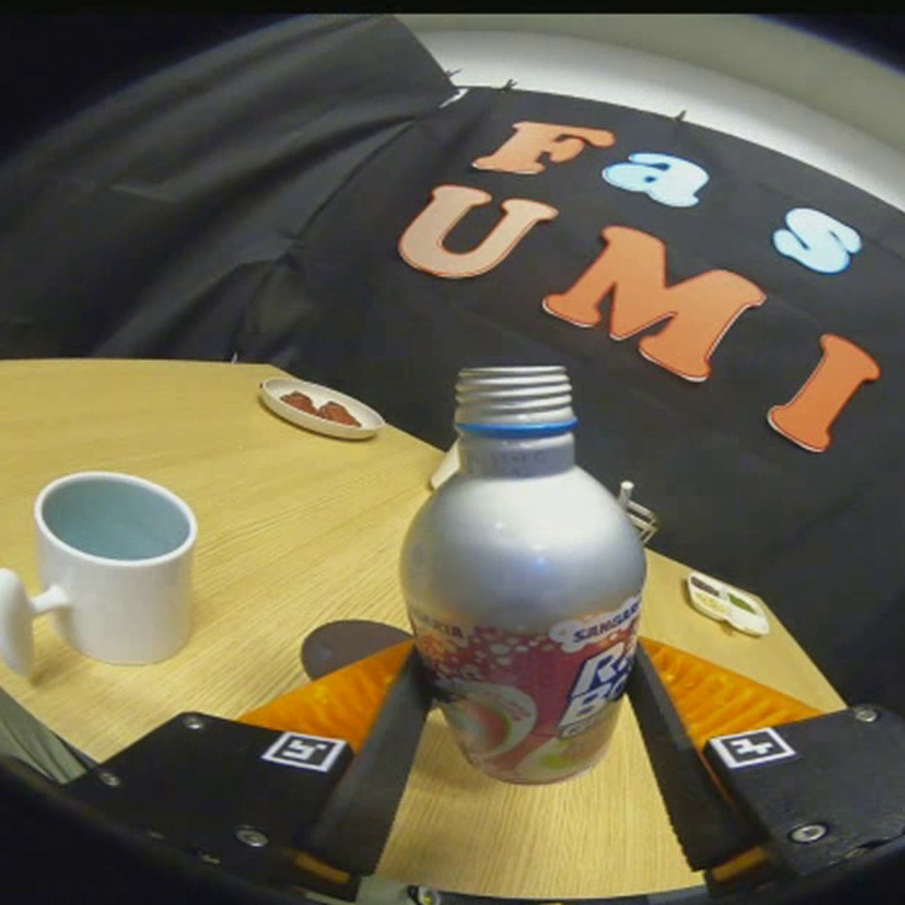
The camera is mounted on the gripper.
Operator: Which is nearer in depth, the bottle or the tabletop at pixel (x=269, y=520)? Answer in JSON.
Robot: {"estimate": "bottle"}
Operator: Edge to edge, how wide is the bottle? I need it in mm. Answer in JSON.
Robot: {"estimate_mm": 62}
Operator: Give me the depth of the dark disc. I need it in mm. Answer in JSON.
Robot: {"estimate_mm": 278}
